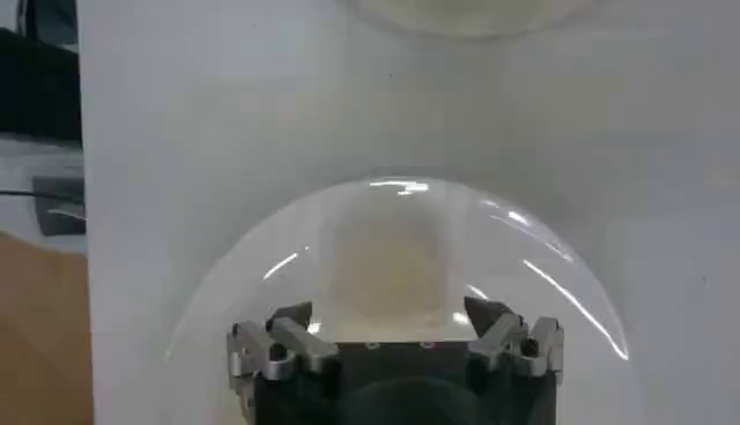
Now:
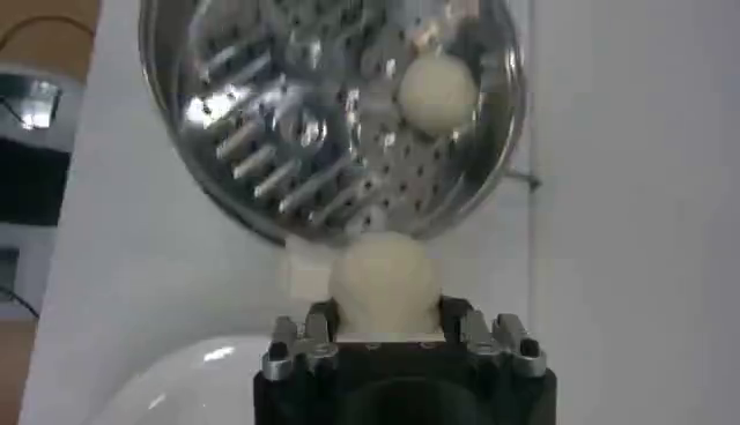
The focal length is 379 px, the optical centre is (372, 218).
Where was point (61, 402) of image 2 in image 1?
[137, 307]
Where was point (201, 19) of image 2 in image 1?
out of view
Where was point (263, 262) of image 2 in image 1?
[391, 74]
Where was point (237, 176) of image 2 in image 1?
out of view
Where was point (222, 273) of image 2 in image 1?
[329, 98]
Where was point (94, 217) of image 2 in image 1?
[126, 35]
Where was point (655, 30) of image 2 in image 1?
out of view
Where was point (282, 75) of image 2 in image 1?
out of view
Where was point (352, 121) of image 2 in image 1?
out of view
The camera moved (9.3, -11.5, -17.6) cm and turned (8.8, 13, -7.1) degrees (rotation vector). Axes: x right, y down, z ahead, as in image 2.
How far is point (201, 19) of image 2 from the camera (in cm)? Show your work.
In image 1: out of view, so can't triangulate
Estimated depth ≈ 32.3 cm
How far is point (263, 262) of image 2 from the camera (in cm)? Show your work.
In image 1: (391, 74)
Lens distortion: small
Corrected for the turn = (391, 74) rotated by (-8.8, -13, 7.1) degrees = (319, 135)
Parallax in y = 135 - 262 = -127 px
Pixels from centre = 135 - 218 = -83 px
Depth = (focal length · move down - pixels from centre · move ahead) / parallax = (379 · (-11.5) - (-83) · (-17.6)) / (-127) = (-4358.5 - 1460.8) / (-127) = -5819.3 / (-127) = 45.8 cm
